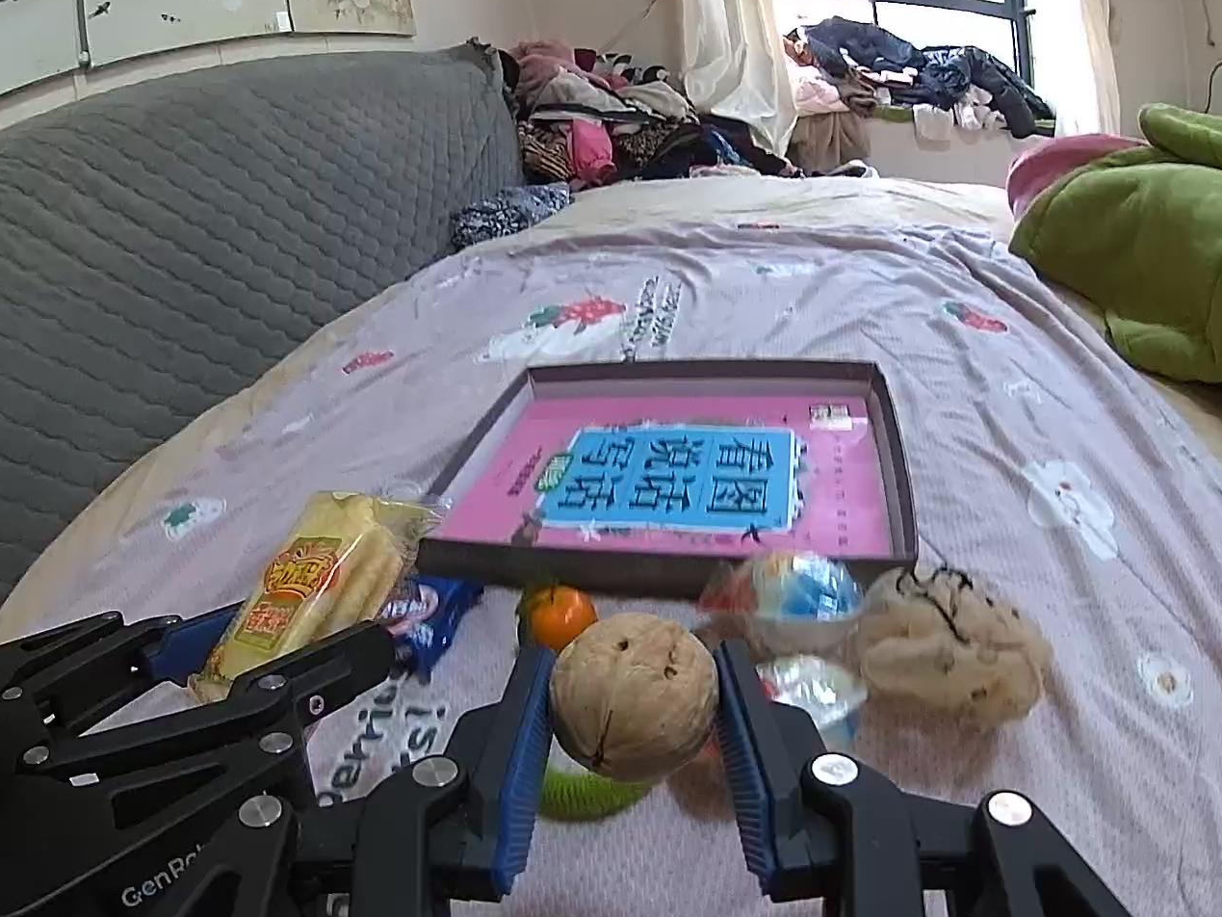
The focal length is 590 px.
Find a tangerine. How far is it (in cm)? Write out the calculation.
Position in the image: (559, 614)
Edges: (529, 636), (582, 592)
Span in the image = sqrt((582 - 529)^2 + (636 - 592)^2) = 69 px
Physical span: about 3.4 cm
Depth = focal length * physical span / span in the image = 590 * 3.4 / 69 = 29.1 cm
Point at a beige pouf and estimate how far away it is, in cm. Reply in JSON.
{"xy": [951, 647], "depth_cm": 18.9}
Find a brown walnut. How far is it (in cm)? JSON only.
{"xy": [634, 695], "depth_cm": 10.1}
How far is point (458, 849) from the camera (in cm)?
6.4
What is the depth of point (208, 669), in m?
0.134
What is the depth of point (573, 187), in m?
1.630
